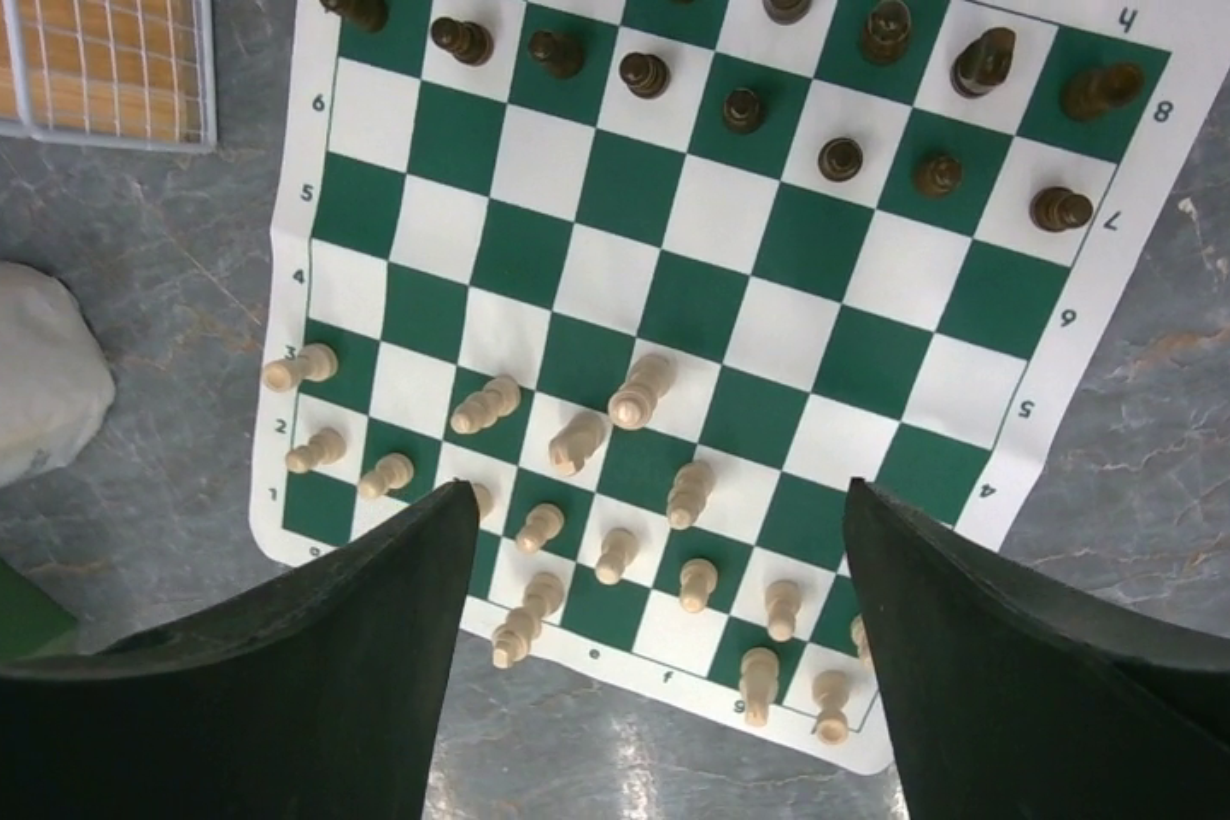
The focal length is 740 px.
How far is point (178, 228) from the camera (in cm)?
33.0
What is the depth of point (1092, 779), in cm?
6.4
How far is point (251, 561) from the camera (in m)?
0.377
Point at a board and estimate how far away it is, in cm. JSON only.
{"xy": [537, 229], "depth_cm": 29.9}
